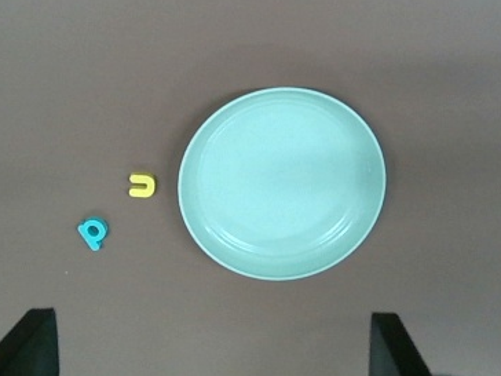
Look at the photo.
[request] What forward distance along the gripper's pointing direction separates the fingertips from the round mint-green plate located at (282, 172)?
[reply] 36.0 centimeters
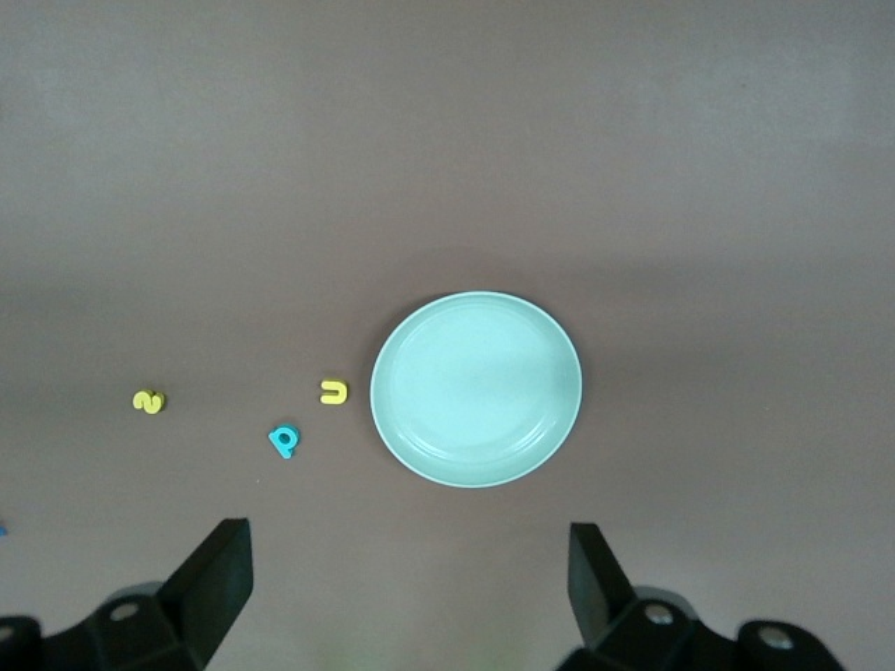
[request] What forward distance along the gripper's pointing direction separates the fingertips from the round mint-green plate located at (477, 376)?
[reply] 35.9 centimeters
